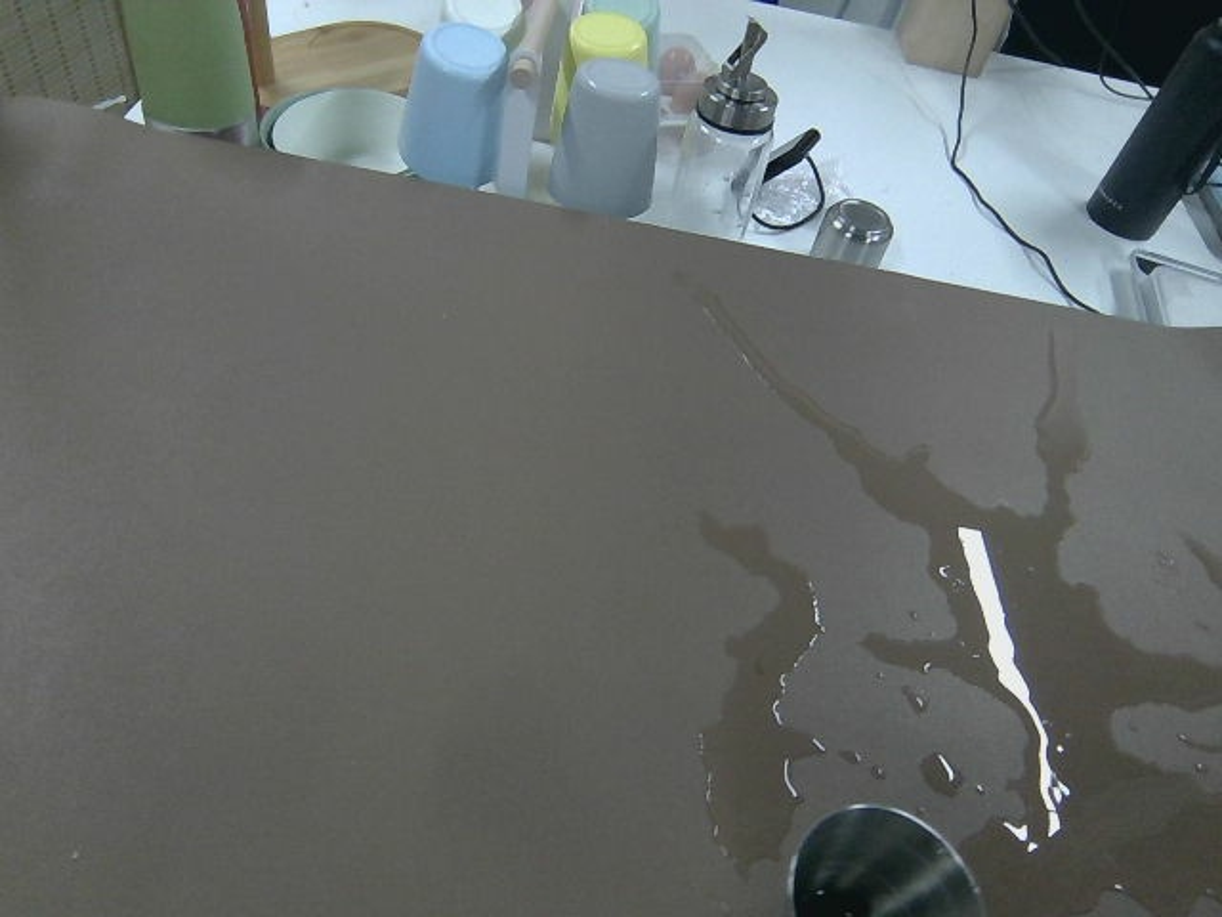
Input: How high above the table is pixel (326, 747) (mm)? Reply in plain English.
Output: Its height is 0 millimetres.
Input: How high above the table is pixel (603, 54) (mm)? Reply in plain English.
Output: Its height is 54 millimetres.
